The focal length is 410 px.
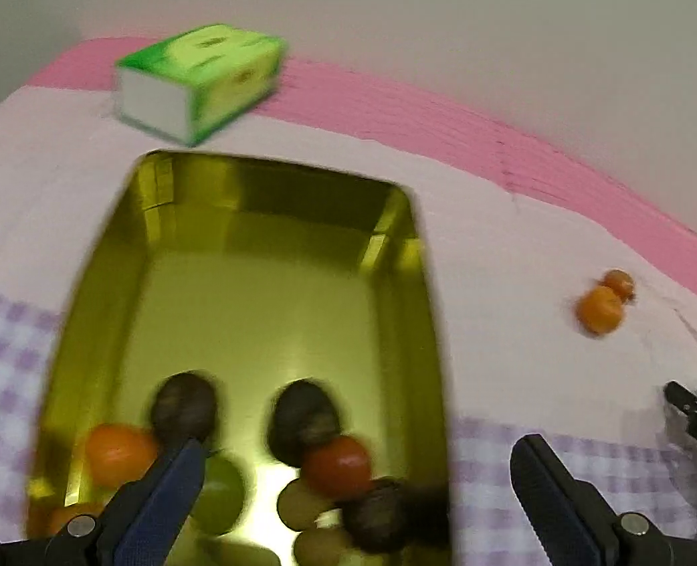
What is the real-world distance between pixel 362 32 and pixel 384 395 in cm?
39.9

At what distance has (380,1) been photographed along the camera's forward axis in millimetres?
379

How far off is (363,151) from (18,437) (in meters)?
0.335

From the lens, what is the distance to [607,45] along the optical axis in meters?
0.354

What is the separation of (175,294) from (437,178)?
245mm

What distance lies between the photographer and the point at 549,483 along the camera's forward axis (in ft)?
0.258

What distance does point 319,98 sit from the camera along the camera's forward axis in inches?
15.62

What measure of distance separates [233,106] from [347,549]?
0.335 metres

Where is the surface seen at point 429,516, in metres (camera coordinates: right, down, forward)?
(0.037, 0.105, 0.163)

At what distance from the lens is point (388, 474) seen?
194mm

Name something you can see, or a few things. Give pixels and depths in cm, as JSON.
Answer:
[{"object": "gold tray", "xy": [254, 265], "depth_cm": 24.9}]

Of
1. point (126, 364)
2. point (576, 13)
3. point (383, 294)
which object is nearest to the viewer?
point (126, 364)

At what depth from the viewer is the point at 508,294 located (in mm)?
295

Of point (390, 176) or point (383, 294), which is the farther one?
point (390, 176)

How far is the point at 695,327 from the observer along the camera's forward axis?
34.5 centimetres

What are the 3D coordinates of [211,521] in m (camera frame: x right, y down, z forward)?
(-0.057, 0.095, 0.141)

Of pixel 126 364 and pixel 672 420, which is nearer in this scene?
pixel 126 364

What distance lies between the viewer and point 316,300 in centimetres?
24.6
